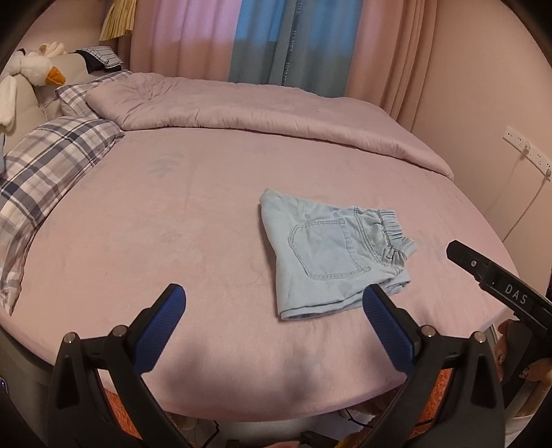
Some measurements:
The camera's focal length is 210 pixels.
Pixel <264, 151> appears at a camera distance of 563 millimeters.
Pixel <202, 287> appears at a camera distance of 246 millimeters.
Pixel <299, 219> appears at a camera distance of 316 millimeters.
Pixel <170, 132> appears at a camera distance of 589 millimeters.
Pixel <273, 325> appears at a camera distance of 226 millimeters.
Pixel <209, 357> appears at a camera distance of 185 millimeters.
